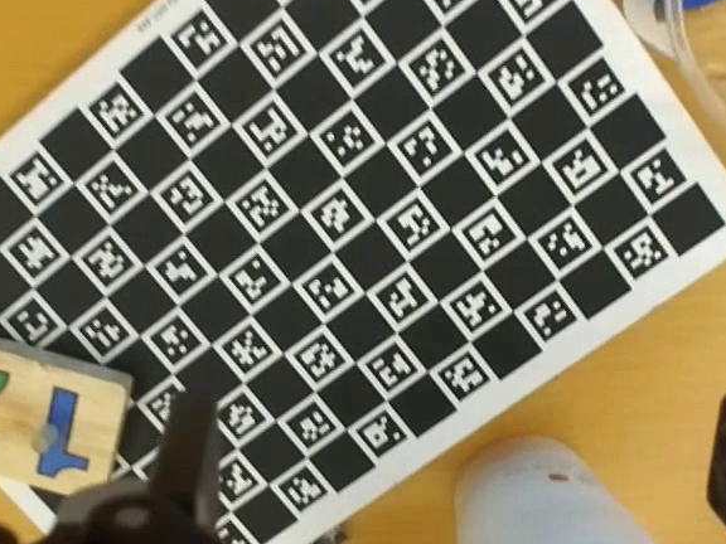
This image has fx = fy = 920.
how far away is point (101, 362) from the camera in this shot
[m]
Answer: I'd say 0.356 metres.
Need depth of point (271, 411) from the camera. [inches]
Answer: Estimated at 14.3 inches.
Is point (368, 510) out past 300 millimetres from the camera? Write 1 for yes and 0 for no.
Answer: 1
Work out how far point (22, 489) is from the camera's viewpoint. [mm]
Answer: It's about 369 millimetres away.
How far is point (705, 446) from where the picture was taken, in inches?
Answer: Looks like 15.7 inches.
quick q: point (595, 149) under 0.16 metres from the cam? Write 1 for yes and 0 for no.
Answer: 0
